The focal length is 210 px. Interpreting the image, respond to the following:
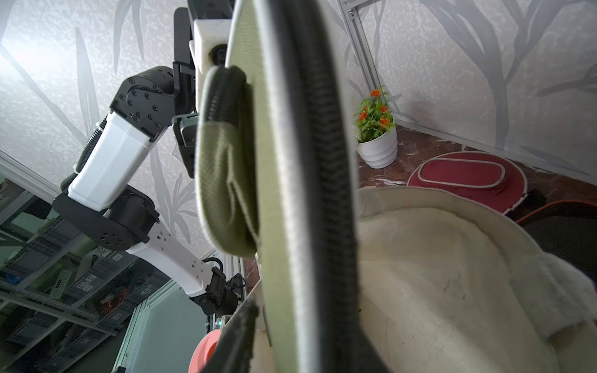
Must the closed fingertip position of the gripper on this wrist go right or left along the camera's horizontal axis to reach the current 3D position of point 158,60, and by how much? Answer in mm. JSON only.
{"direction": "left", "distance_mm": 367}

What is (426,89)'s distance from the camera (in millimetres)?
591

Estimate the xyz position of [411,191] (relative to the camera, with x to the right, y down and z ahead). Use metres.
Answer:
(0.129, 0.004, 0.225)

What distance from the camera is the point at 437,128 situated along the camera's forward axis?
64.5 cm

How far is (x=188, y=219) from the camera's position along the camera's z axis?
0.806 metres

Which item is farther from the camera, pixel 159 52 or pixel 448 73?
pixel 159 52

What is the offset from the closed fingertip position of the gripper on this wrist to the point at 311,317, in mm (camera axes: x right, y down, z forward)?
(4, -23, -47)

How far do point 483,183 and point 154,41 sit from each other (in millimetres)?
837

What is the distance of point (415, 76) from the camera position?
0.594 meters

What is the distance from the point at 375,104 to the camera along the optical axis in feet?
1.885

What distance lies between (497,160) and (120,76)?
3.077 feet

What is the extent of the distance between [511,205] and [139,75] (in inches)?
23.84

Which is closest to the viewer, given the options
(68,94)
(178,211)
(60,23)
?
(60,23)

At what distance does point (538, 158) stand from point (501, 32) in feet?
0.832

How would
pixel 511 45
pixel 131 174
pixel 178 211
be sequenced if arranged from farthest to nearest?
pixel 178 211, pixel 511 45, pixel 131 174

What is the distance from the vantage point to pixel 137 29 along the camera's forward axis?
538 mm

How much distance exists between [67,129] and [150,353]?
0.690 m

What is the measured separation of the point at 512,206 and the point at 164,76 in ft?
1.924

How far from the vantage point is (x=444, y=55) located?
487 mm

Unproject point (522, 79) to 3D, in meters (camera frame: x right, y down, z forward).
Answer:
(0.429, -0.188, 0.388)

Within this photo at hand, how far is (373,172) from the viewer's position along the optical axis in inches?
26.13

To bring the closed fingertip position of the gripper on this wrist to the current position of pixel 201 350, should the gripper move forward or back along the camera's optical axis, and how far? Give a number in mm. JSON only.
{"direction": "forward", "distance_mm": 329}

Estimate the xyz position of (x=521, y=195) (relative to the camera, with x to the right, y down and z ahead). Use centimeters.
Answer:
(41.5, 1.4, 37.7)

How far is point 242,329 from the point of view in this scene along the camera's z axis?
2.66 inches

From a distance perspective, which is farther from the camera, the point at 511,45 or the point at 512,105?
the point at 512,105

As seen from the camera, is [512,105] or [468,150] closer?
[512,105]

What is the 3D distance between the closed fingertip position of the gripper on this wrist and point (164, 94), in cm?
26.2
